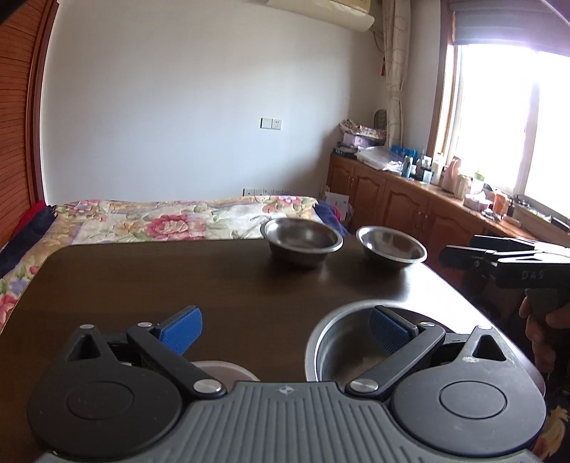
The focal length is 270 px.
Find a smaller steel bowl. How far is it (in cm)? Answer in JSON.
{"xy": [301, 249], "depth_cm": 37.3}
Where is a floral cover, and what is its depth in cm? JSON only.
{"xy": [89, 220], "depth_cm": 93.7}
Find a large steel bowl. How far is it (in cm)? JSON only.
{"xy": [341, 341], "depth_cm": 22.7}
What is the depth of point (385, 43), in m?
1.640
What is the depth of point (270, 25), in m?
1.548
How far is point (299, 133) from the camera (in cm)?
209.7
